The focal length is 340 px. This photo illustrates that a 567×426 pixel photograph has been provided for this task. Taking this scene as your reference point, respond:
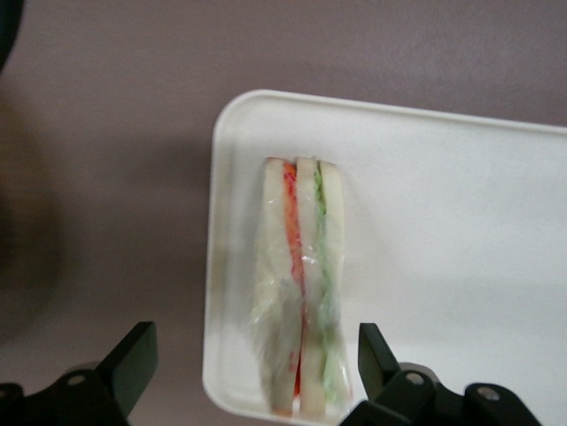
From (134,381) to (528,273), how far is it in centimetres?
25.8

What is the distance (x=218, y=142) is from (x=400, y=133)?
12.2 cm

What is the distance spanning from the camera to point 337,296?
194 mm

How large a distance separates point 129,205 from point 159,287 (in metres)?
0.07

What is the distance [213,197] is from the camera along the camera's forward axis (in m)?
0.25

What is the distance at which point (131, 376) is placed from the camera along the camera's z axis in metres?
0.12

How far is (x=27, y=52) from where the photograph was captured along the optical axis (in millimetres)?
235

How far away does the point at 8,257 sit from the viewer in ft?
0.94

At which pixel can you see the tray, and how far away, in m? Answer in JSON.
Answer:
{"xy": [444, 231], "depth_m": 0.241}

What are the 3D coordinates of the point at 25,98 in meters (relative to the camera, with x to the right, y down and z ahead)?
(-0.187, -0.085, 0.245)

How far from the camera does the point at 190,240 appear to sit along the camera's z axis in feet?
0.87

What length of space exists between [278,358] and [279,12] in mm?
203

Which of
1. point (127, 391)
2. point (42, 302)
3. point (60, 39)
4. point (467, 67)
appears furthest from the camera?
point (42, 302)

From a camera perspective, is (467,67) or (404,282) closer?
(467,67)

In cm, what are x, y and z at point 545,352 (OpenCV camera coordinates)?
(19.8, 10.3, 26.1)

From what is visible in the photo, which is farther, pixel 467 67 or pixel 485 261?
pixel 485 261

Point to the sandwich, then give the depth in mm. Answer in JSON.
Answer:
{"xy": [302, 285], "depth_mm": 190}

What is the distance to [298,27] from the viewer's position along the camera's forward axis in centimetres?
21.3

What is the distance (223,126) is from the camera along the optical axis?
0.23 m
